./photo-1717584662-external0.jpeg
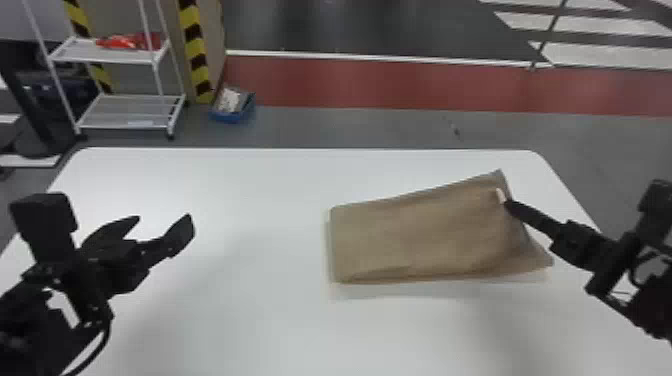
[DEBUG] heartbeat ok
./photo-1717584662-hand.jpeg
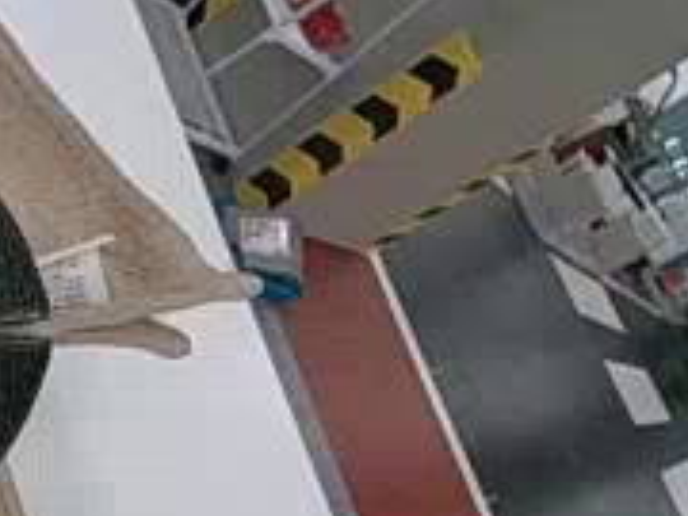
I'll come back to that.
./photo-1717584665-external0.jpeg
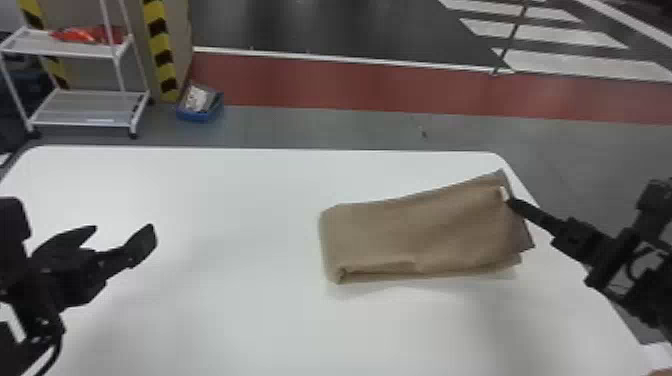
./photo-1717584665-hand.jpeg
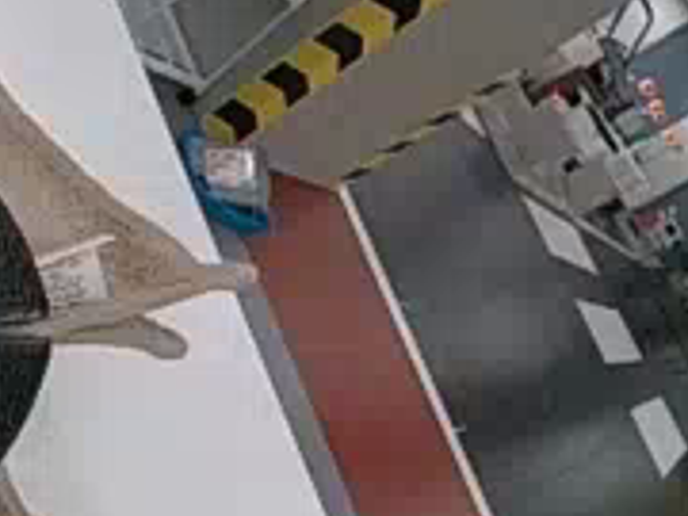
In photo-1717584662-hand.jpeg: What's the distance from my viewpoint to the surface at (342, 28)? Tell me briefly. Around 217 cm.
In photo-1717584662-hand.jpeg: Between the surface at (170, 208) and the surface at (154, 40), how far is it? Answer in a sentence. The distance is about 200 cm.
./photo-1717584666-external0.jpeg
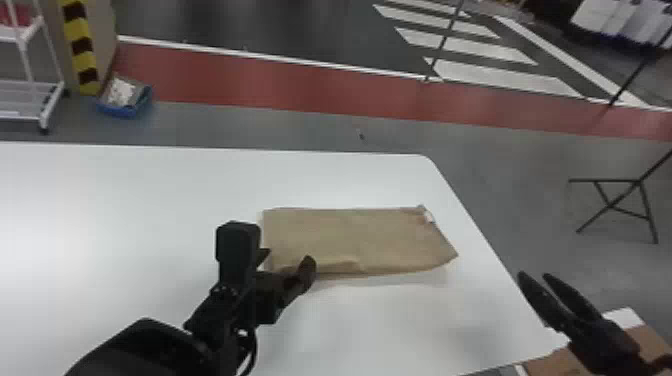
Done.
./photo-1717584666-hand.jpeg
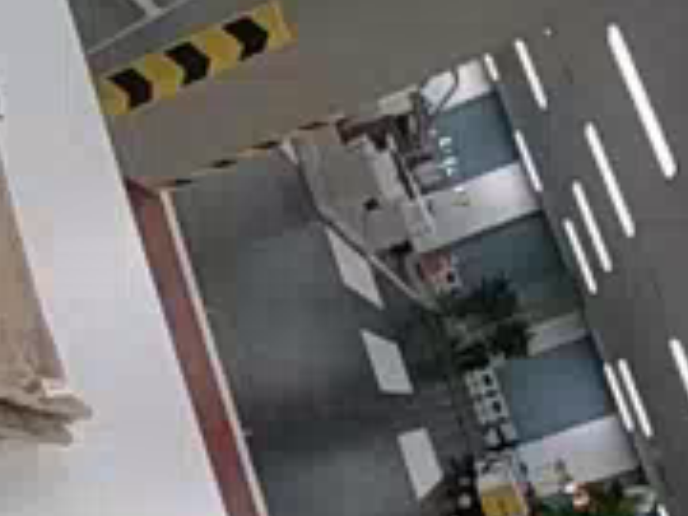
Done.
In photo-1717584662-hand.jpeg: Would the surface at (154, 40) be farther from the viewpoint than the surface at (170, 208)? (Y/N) Y
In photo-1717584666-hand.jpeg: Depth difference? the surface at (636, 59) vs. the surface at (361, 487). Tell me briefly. Close to 139 cm.
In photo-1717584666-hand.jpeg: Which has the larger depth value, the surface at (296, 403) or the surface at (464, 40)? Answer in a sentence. The surface at (296, 403) is further away.
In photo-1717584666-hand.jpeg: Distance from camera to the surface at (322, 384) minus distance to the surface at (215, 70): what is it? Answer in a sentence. The surface at (322, 384) sits 252 cm further back.
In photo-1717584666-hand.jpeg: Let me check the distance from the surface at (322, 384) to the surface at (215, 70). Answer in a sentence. It's about 286 cm.
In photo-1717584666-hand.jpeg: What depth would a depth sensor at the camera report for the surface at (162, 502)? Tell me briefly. Depth: 59 cm.
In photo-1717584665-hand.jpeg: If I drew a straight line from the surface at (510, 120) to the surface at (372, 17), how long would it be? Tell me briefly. Roughly 482 cm.
